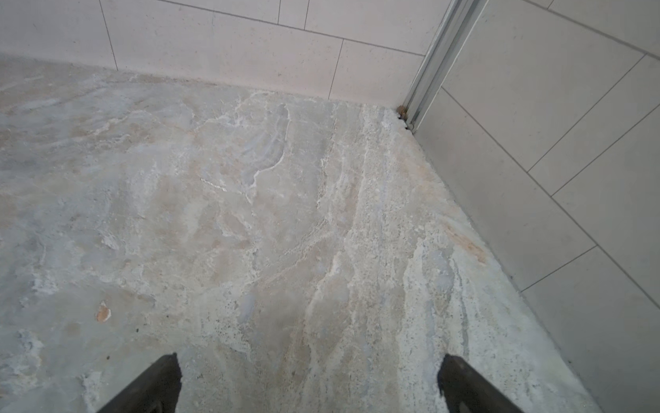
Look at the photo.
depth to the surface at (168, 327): 158 mm.
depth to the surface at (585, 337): 264 mm.
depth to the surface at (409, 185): 334 mm.
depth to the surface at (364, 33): 410 mm.
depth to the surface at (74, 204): 194 mm.
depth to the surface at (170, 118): 294 mm.
